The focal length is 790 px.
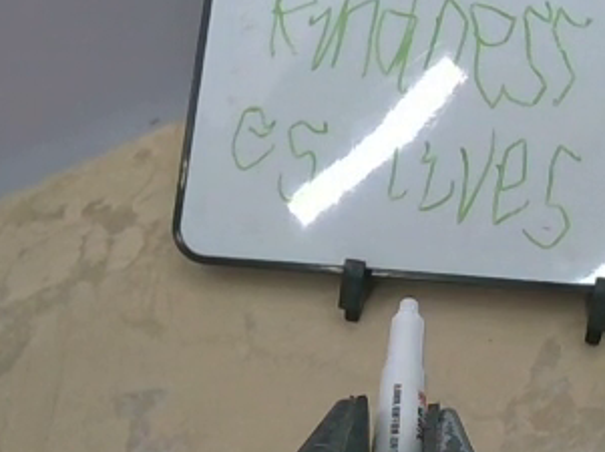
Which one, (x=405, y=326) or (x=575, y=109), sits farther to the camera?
(x=575, y=109)

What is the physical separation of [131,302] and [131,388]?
71 mm

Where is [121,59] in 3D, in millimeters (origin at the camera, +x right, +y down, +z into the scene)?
(-141, -132, 674)

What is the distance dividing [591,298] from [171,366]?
25.6cm

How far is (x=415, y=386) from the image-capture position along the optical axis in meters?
0.139

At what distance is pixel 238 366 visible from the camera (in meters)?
0.484

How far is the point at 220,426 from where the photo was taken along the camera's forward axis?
0.454 meters

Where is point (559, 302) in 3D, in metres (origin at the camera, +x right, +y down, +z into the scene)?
(0.160, 0.047, 0.469)

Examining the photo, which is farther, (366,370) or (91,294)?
(91,294)

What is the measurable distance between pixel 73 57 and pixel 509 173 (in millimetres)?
366

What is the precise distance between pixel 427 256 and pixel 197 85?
0.196 meters

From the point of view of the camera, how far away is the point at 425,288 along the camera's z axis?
1.636 feet

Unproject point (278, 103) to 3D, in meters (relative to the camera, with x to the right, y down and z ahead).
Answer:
(-0.014, -0.079, 0.527)

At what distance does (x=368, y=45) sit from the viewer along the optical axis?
51.3 cm

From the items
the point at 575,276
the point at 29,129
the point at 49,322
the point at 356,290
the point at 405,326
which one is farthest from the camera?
the point at 29,129

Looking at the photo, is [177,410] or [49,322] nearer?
[177,410]

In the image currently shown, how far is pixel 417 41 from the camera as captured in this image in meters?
0.503

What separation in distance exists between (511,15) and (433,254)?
0.158m

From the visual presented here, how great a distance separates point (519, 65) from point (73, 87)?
36.4 centimetres

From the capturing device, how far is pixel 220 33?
0.551 metres

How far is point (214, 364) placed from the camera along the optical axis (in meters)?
0.489

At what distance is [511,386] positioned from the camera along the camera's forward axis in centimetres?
43.4

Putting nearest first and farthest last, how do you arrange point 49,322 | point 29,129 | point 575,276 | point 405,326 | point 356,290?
point 405,326 → point 575,276 → point 356,290 → point 49,322 → point 29,129
